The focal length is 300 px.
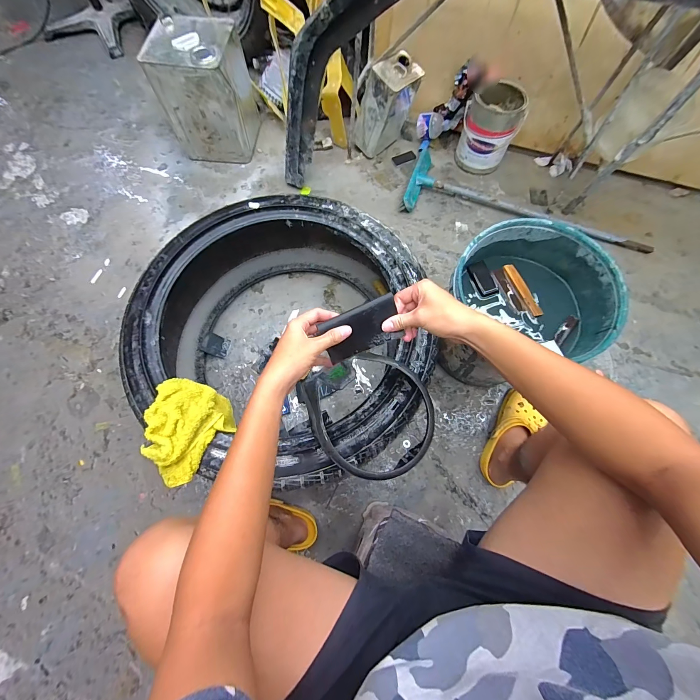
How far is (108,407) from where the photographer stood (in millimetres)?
826

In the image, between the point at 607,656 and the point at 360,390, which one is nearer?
the point at 607,656

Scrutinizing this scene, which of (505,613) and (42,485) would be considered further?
(42,485)

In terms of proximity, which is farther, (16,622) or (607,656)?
(16,622)

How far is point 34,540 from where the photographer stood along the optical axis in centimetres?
71.4

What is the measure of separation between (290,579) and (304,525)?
357 millimetres

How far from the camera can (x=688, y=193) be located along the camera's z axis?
105.0 cm

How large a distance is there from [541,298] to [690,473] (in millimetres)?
553

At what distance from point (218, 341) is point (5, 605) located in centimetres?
73.8

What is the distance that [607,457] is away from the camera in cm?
29.9

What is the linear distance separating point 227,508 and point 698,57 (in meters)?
1.416

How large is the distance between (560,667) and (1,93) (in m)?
2.353

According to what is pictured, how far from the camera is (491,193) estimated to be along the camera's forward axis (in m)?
1.077

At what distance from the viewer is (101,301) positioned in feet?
3.072

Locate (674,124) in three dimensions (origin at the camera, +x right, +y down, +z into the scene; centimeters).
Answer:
(82.6, -57.2, 76.9)

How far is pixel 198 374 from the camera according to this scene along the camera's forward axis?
31.90 inches

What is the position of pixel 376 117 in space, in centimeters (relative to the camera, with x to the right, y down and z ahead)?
(8.6, -75.7, 98.4)

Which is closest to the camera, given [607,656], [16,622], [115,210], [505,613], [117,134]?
[607,656]

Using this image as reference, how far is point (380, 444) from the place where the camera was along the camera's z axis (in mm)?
561

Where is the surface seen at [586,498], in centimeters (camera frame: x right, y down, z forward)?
(26.0, 16.3, 33.2)

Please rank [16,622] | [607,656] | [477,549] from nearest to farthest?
[607,656]
[477,549]
[16,622]

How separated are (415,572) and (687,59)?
1.378m

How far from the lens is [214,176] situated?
3.641ft
